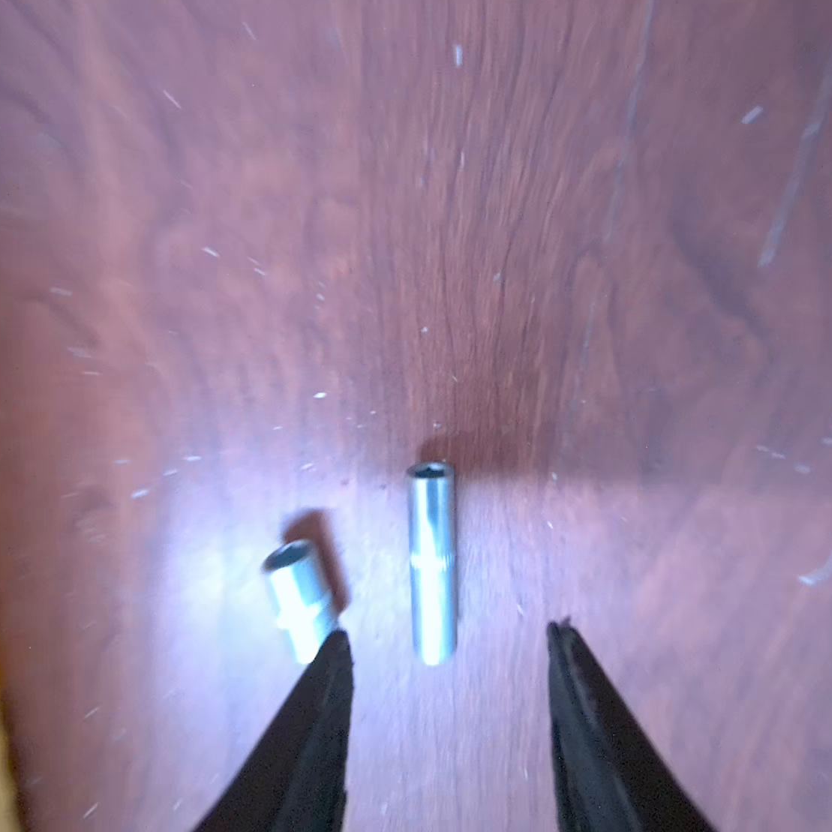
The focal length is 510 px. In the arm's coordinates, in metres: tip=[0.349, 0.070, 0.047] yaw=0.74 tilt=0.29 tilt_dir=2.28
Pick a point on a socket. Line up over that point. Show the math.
Socket: pixel (432, 563)
Going straight down, the gripper lands at: (462, 564)
Offset right in the image ~ -0.008 m
Offset up in the image ~ 0.002 m
Image right, in the arm's axes = (cos(yaw), sin(yaw)) = (cos(0.74), sin(0.74)) = (0.738, 0.674)
Image up, in the arm's axes = (-sin(yaw), cos(yaw)) = (-0.674, 0.738)
Move = offset right * image right + offset up * image up = -0.008 * (0.738, 0.674) + 0.002 * (-0.674, 0.738) = (-0.007, -0.004) m
Target = tip + move = (0.349, 0.070) + (-0.007, -0.004) = (0.342, 0.066) m
Length of the move = sqrt((-0.007)**2 + (-0.004)**2) = 0.008 m
Lined up already (within 0.02 m)? 0.008 < 0.02, so yes
